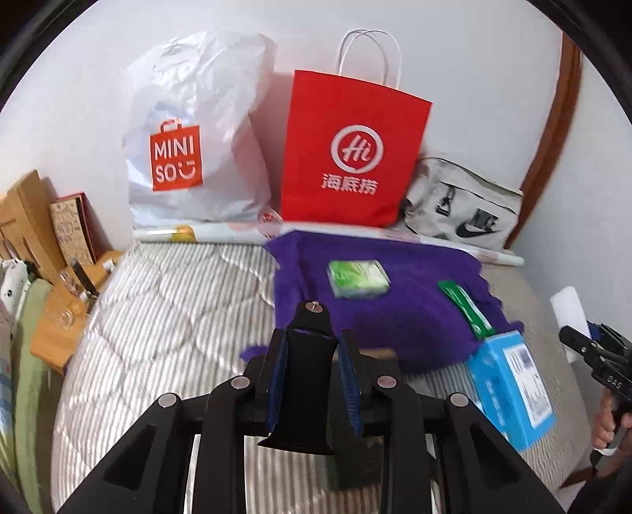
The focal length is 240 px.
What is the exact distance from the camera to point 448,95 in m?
0.351

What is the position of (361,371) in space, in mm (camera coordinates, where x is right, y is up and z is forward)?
(18, -35, 83)

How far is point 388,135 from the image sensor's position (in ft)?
1.084

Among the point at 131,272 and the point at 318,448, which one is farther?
the point at 131,272

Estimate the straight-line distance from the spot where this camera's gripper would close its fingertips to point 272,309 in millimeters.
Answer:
178

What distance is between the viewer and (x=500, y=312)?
307 millimetres

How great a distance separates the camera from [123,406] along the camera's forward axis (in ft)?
0.561

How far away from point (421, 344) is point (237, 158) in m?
0.350

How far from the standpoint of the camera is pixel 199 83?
22.3cm

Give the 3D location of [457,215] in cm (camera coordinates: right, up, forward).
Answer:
(29.2, 11.9, 41.6)

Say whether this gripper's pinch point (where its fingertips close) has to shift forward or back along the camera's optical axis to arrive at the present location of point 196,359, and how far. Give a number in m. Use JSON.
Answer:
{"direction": "forward", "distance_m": 0.104}

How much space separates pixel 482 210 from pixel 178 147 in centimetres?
56.2

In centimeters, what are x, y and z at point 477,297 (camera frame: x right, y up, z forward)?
(28.4, -3.8, 34.8)

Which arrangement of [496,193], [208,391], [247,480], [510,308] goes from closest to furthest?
[247,480] < [208,391] < [510,308] < [496,193]

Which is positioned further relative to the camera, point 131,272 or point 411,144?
point 411,144

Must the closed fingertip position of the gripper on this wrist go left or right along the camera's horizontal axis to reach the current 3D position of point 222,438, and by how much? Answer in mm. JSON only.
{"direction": "left", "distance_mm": 24}

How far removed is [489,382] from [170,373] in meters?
0.372

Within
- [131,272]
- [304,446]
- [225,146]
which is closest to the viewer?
[304,446]

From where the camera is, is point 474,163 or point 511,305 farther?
point 474,163

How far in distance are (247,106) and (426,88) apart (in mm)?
365

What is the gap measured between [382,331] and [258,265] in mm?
197

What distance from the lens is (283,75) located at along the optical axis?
12.19 inches

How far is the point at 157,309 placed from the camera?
0.881 feet

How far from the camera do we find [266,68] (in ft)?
0.842

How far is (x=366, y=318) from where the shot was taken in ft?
0.994

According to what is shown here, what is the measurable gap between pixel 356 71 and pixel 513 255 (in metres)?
0.573

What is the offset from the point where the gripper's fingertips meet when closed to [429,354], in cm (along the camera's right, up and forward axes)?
(13.1, -5.4, 10.8)
